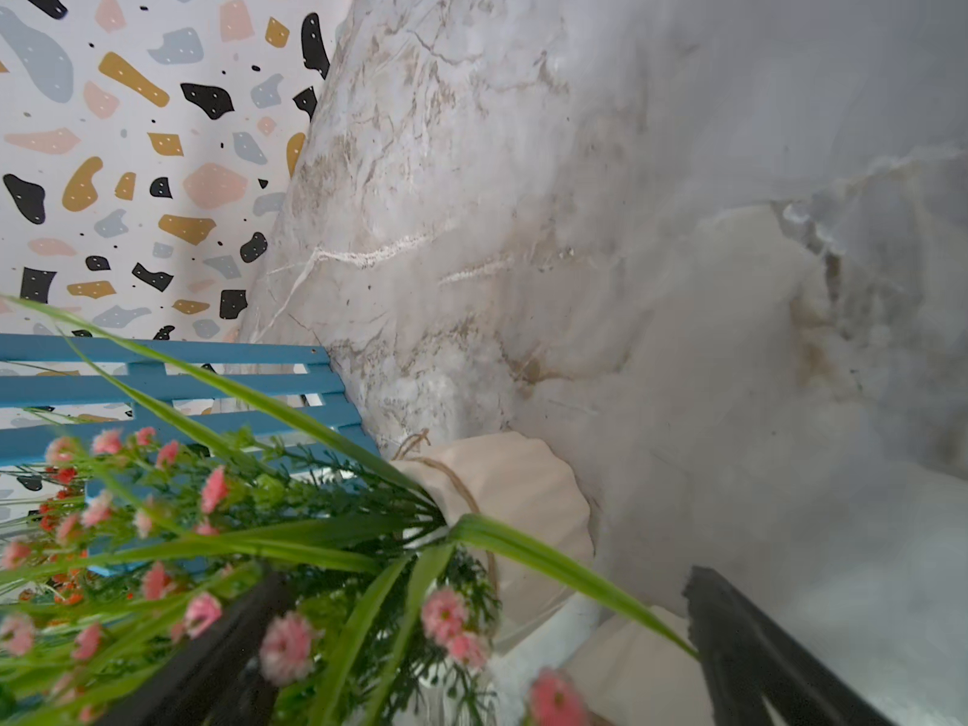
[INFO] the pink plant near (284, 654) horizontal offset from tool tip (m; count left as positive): 0.05
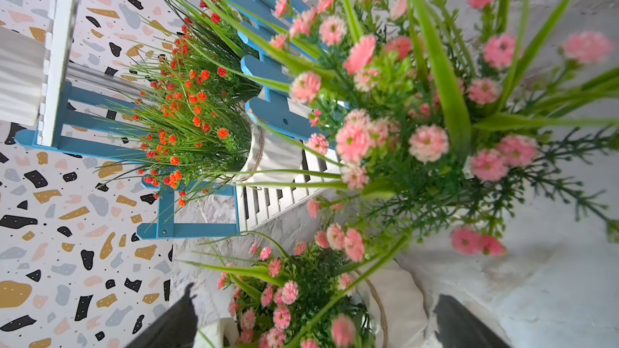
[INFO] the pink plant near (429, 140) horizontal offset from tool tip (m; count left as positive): -0.03
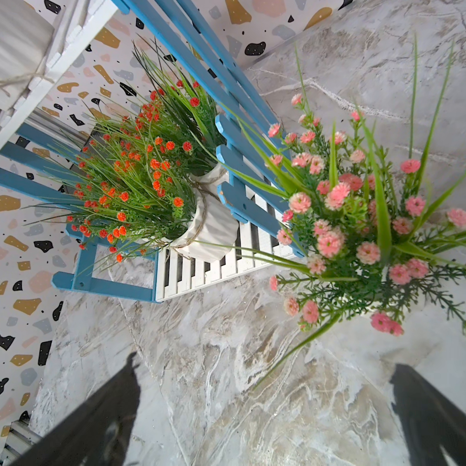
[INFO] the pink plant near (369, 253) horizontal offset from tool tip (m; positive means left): -0.05
